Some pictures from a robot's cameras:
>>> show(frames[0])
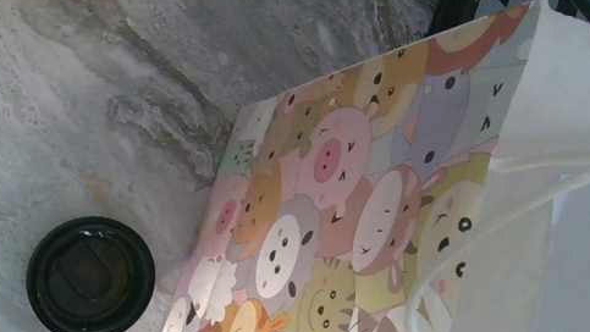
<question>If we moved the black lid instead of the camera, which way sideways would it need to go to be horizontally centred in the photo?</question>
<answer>right</answer>
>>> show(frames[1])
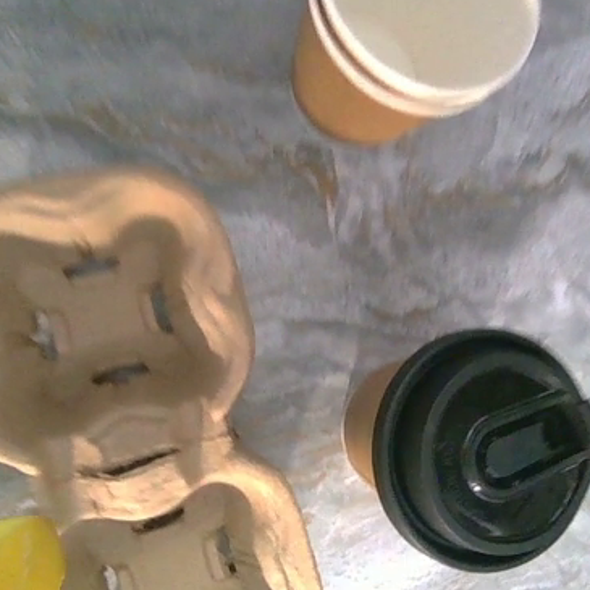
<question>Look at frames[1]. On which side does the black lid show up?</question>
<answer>right</answer>
